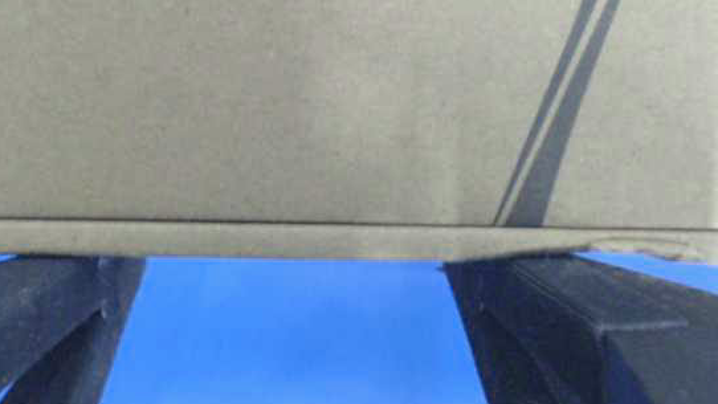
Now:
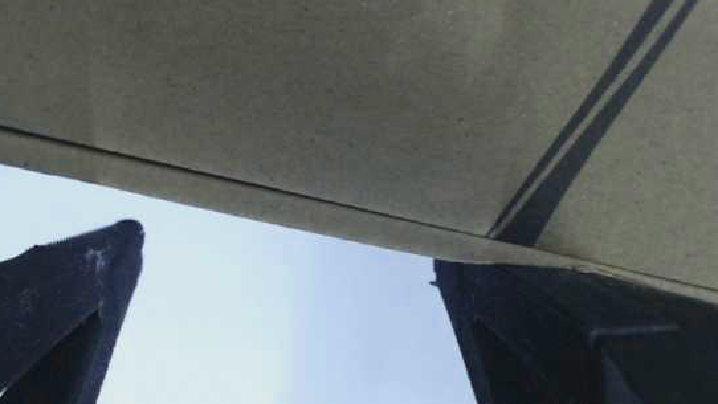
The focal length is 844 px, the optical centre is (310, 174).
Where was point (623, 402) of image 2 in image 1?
on the gripper
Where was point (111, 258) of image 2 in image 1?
on the gripper
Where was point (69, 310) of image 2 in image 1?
on the gripper
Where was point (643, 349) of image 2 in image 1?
on the gripper
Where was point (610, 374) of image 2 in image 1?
on the gripper
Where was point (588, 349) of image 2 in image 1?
on the gripper
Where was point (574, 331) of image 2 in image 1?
on the gripper
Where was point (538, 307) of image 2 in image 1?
on the gripper
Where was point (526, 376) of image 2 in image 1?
on the gripper
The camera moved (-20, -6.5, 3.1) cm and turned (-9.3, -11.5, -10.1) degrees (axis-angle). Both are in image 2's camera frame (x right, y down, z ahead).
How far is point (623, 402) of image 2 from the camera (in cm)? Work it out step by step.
In image 1: it moves with the camera, so can't triangulate
Depth ≈ 8.7 cm
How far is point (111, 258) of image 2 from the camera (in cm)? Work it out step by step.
In image 1: it moves with the camera, so can't triangulate
Depth ≈ 14.4 cm
